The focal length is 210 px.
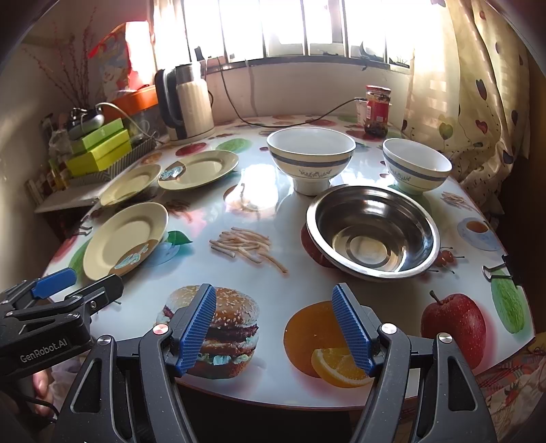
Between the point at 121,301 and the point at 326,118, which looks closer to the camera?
the point at 121,301

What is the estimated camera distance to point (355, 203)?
0.214m

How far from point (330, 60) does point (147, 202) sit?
0.688m

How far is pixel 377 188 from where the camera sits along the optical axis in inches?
8.16

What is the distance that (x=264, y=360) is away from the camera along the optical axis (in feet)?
0.427

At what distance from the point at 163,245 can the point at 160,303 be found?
83 millimetres

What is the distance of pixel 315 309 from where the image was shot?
0.515 feet

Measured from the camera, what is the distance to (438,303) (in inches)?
5.42

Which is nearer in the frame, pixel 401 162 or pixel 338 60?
pixel 401 162

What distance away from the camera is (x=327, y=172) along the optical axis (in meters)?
0.224

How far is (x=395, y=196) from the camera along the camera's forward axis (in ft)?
0.648

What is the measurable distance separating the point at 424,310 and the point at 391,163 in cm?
19.1

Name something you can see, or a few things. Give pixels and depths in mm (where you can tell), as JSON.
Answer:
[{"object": "smaller", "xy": [416, 165], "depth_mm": 204}, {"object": "larger", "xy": [311, 157], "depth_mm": 207}, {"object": "steel bowl", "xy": [372, 232], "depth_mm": 208}, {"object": "jar", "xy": [377, 111], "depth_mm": 410}, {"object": "curtain", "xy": [478, 85]}]

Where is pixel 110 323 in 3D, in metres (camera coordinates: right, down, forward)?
(-0.167, 0.095, 0.150)

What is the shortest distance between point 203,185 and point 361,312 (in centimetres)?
30.3

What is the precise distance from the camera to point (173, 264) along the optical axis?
0.674 ft

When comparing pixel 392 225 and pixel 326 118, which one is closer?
pixel 392 225

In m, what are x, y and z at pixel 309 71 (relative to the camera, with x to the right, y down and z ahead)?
(0.122, -0.538, 0.545)
